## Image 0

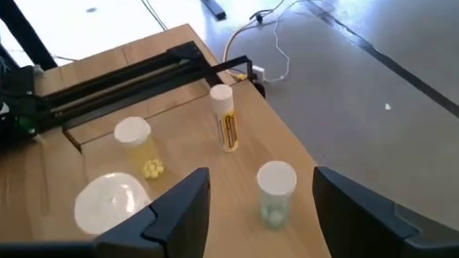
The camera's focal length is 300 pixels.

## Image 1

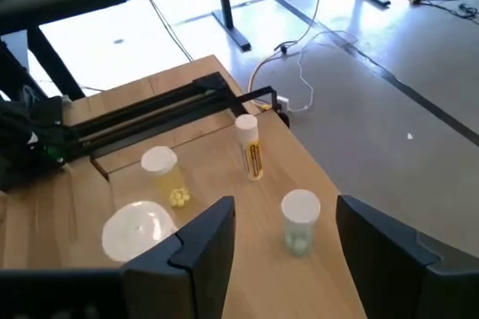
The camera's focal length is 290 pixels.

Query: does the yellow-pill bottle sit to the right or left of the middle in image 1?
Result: Left.
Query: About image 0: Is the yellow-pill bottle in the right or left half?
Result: Left.
